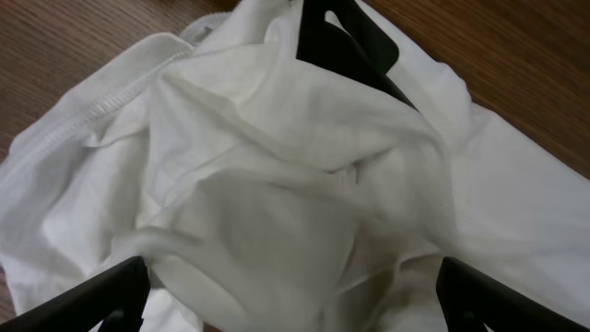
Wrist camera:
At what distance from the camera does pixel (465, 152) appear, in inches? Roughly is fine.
about 7in

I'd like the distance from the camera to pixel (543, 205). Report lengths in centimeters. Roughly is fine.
about 19cm

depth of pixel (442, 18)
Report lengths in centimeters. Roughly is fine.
about 17cm

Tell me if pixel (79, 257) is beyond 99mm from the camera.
yes

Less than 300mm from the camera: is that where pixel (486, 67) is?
yes

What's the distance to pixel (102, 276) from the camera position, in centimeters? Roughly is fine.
about 8cm

